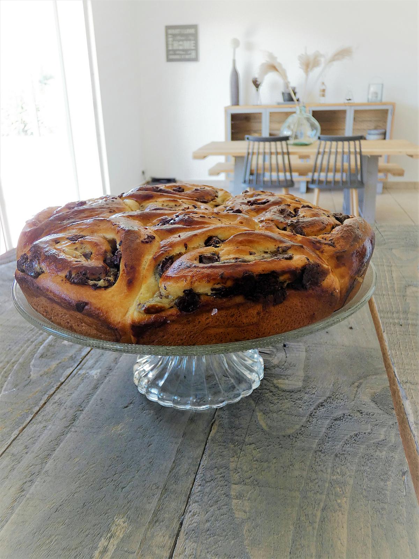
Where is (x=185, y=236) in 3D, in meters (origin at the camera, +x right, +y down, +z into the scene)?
(-0.03, -0.06, 0.63)

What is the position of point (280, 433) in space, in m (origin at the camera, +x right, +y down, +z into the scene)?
(0.09, 0.20, 0.58)

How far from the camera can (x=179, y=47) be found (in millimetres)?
5121

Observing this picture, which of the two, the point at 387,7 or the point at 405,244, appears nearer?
the point at 405,244

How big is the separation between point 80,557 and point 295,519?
211mm

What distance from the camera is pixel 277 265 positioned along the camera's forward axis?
1.89 feet

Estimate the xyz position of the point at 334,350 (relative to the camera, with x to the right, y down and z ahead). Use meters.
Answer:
(0.21, 0.12, 0.76)

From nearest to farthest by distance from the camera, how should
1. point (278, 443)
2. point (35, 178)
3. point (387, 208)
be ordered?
point (278, 443) < point (35, 178) < point (387, 208)

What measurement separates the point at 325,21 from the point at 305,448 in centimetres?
527

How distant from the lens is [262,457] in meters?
0.54

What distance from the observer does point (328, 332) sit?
2.70ft

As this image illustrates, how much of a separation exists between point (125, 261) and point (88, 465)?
255 mm

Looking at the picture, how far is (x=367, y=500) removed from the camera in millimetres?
474

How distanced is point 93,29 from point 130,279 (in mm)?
4254

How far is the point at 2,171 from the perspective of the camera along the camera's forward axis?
3.11m

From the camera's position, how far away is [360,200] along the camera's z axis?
372 cm

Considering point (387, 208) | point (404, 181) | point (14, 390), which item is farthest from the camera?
point (404, 181)

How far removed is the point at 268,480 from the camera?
50cm

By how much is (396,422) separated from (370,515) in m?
0.16

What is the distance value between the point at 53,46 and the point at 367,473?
4.26 meters

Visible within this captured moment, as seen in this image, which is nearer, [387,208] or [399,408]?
[399,408]

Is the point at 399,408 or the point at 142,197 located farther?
the point at 142,197

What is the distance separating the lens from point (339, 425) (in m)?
0.59
